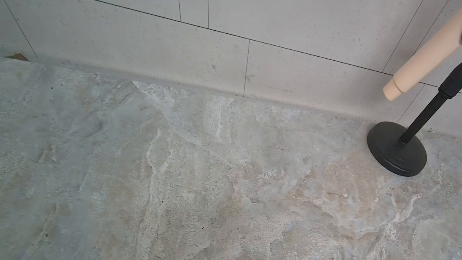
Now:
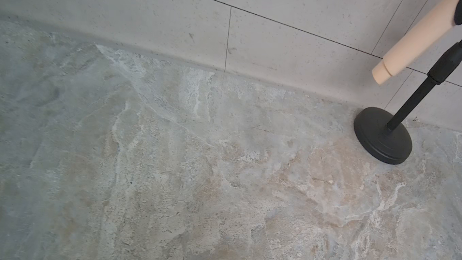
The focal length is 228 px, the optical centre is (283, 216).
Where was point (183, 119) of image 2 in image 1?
[207, 142]
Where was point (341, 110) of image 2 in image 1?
[354, 125]
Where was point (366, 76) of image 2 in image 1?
[377, 93]
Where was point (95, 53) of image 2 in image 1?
[132, 88]
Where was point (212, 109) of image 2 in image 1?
[232, 132]
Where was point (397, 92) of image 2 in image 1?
[409, 106]
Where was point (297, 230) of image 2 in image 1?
[313, 243]
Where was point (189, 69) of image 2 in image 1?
[212, 96]
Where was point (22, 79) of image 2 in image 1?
[73, 115]
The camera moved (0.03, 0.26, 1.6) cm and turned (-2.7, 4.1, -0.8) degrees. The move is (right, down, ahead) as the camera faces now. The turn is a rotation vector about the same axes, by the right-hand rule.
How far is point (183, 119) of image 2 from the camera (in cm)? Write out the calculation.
In image 1: (207, 142)
Lens distortion: small, but non-square pixels can throw off triangulation
Estimated depth ≈ 29.9 cm
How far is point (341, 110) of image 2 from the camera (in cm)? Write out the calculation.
In image 1: (354, 125)
Lens distortion: small, but non-square pixels can throw off triangulation
Estimated depth ≈ 42.0 cm
